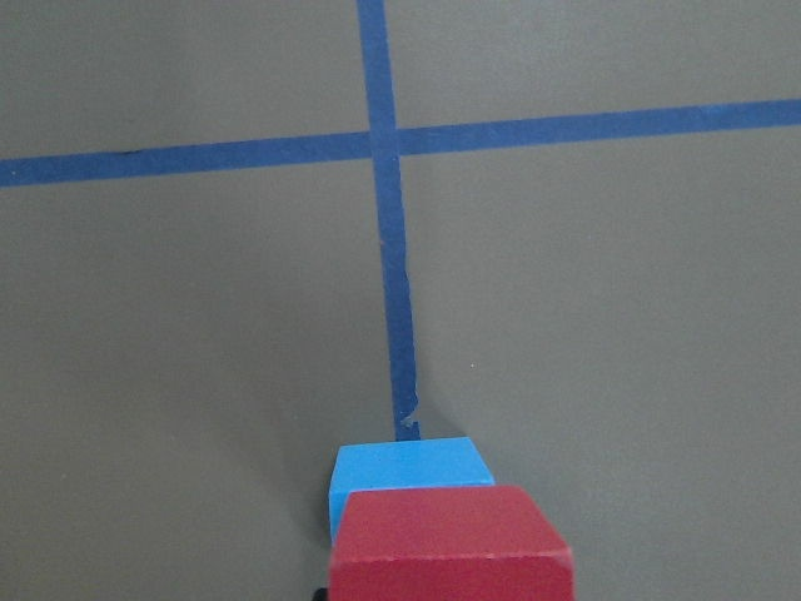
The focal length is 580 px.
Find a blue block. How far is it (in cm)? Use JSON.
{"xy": [448, 463], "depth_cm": 18.9}
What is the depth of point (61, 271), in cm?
21.5
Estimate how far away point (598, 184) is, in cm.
22.0
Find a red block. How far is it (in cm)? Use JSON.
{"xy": [468, 544], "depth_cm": 12.9}
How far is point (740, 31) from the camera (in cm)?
22.0
